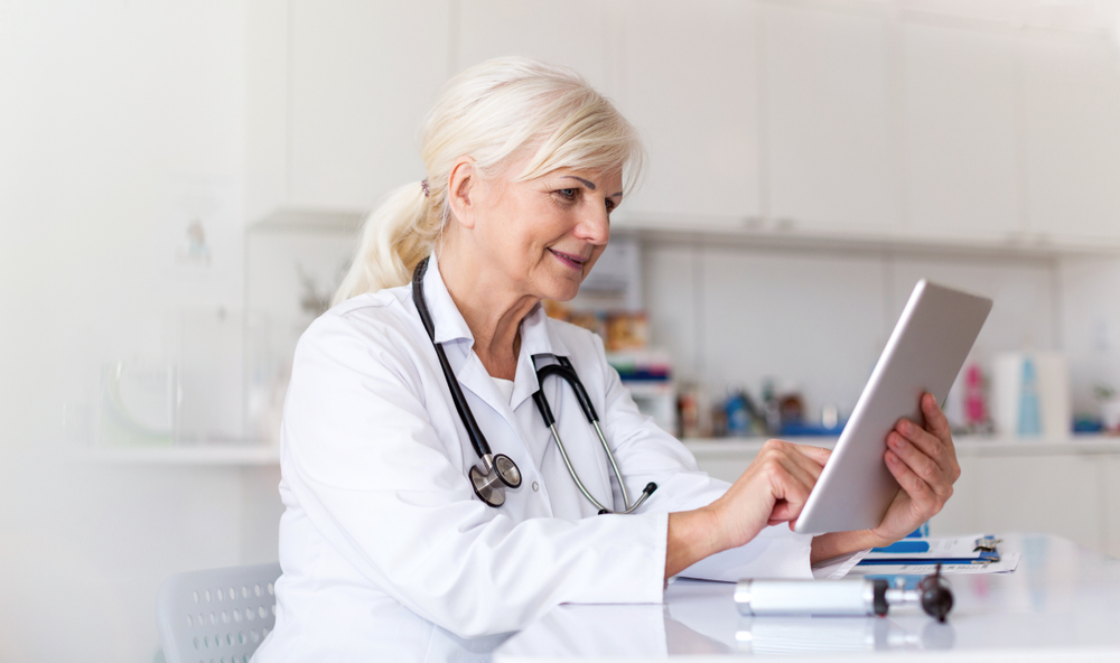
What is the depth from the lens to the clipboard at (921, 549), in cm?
128.5
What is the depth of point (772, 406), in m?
3.30
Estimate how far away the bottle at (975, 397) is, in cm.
350.2
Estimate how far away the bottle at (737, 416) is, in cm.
321.7
